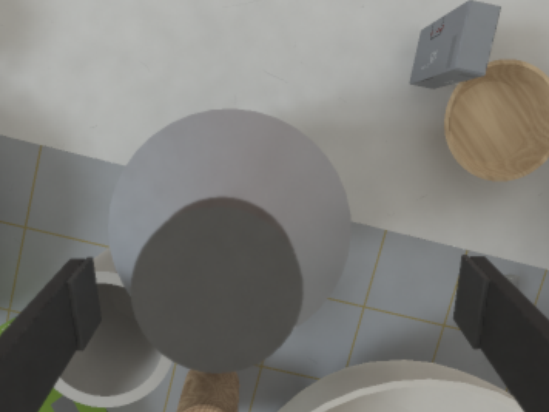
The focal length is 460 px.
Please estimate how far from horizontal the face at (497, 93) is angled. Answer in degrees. 0°
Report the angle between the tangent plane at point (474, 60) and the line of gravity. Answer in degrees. 90°
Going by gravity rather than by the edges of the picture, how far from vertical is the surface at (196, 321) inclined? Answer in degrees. 90°
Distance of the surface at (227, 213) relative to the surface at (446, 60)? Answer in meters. 0.157 m
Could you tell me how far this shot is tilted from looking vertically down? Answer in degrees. 9°
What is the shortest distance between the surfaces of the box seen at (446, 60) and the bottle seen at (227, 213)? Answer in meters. 0.069 m
